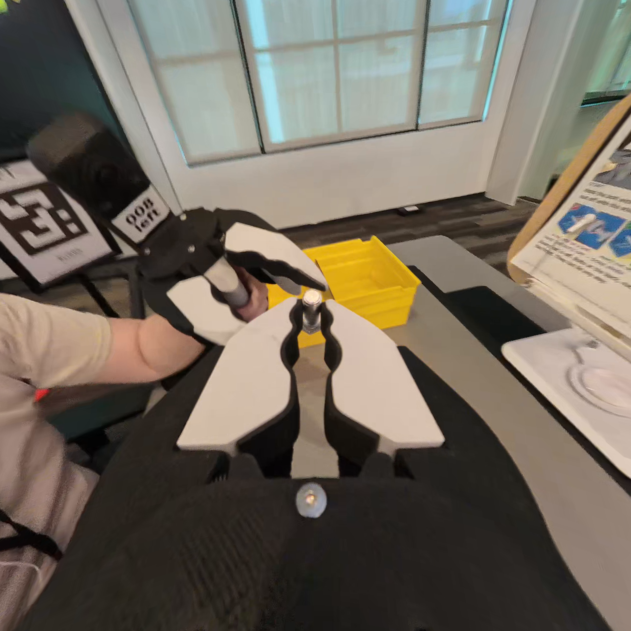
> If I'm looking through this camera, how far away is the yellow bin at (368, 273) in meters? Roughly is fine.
0.6 meters
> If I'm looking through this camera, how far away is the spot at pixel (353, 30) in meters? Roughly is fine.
2.1 meters
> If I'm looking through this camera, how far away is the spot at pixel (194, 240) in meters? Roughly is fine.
0.2 meters
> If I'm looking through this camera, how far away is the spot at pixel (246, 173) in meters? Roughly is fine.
2.5 meters
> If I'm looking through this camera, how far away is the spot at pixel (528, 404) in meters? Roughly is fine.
0.4 meters
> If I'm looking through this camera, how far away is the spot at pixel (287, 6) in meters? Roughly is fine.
2.0 meters
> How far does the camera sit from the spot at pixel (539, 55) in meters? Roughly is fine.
2.2 meters
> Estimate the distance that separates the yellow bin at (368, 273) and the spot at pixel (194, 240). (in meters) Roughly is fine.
0.5 meters
